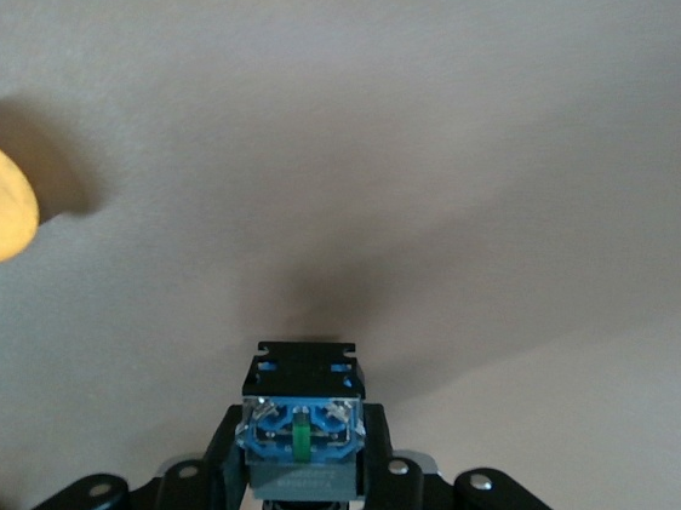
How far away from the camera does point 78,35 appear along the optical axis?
0.402 ft

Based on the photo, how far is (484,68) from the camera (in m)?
0.129

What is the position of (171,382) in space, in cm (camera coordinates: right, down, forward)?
(-6.2, 4.7, 17.1)

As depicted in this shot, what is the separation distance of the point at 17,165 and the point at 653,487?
0.886ft

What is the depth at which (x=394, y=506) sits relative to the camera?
95 mm

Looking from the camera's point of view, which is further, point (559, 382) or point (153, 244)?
point (559, 382)

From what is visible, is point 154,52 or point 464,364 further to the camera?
point 464,364

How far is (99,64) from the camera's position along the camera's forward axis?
0.412 feet

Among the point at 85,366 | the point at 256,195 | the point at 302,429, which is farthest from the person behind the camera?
the point at 85,366

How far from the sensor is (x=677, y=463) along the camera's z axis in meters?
0.196

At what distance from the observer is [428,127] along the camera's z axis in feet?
0.444

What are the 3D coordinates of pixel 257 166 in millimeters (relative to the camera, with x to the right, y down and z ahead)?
(-25, -26, 139)

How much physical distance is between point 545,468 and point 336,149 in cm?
15.8

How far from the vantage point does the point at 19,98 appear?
0.129 metres

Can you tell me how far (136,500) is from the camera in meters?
0.111

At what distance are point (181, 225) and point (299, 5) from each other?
0.072m

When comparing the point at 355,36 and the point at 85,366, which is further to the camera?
the point at 85,366

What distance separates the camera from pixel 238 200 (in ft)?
0.468

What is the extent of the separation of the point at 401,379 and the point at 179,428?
8.7 centimetres

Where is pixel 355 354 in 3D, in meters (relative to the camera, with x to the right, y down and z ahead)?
(0.005, 0.035, 0.167)

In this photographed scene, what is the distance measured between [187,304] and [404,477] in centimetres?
8.9

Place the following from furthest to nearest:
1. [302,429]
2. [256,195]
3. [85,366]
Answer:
[85,366], [256,195], [302,429]

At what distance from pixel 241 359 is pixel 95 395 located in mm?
58
